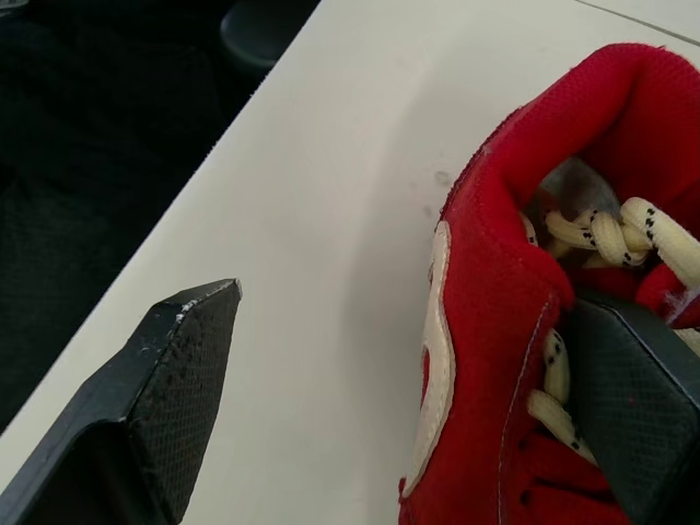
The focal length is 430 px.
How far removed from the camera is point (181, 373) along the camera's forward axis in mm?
68

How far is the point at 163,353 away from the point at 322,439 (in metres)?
0.06

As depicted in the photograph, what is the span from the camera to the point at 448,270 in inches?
3.69

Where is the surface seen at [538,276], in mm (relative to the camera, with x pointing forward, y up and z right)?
(77, -3, 33)

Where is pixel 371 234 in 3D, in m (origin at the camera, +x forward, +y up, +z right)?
(0.133, 0.008, 0.006)

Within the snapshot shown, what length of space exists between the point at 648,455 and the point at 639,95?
0.07 m

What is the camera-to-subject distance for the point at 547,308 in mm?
76

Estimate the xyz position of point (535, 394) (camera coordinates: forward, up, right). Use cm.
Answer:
(8.1, -2.5, 3.5)

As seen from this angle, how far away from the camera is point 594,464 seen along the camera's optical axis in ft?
0.26

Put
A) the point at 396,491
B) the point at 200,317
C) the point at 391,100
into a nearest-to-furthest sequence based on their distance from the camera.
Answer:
the point at 200,317
the point at 396,491
the point at 391,100

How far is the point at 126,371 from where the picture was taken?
0.06 meters

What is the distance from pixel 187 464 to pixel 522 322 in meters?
0.06

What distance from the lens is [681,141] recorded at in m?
0.08

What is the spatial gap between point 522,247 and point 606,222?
0.02m

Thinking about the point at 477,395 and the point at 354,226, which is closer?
the point at 477,395

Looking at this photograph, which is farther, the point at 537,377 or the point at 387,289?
the point at 387,289

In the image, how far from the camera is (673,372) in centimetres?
6.1

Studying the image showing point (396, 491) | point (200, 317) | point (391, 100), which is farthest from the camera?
point (391, 100)

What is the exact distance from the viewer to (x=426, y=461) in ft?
0.31

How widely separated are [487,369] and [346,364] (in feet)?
0.15

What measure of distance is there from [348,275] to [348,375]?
0.096ft

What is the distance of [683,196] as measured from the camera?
0.09 metres
